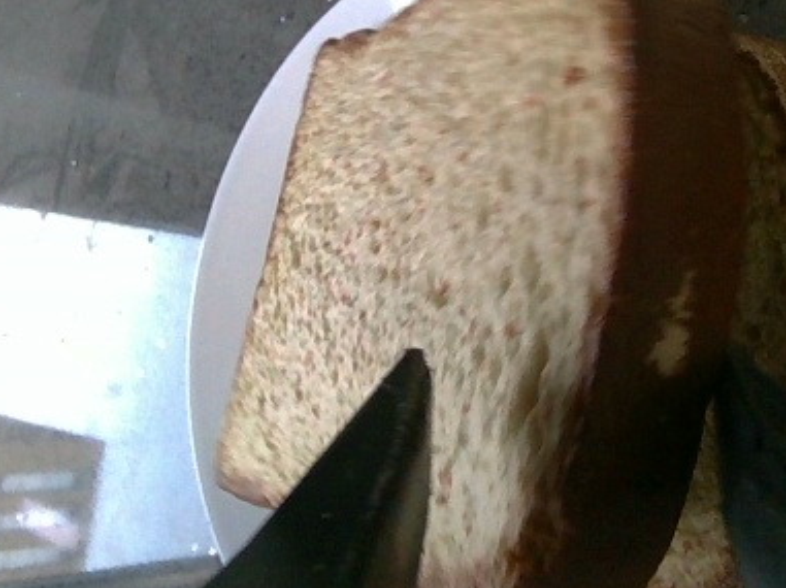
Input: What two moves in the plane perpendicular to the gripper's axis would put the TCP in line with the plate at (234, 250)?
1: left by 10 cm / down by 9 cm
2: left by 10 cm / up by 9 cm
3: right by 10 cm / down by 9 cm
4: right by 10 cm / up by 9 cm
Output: 1
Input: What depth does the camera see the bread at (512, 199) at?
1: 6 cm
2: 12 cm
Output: 2
